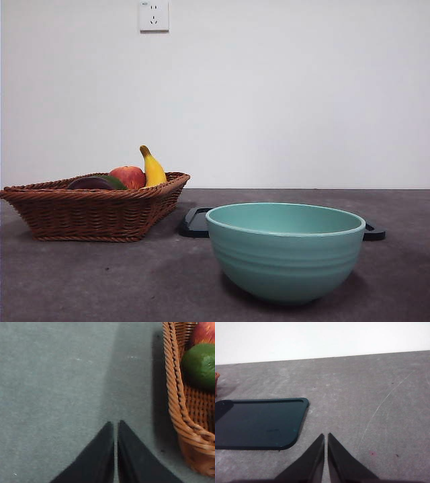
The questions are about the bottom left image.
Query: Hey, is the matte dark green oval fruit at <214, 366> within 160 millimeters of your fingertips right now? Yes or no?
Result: no
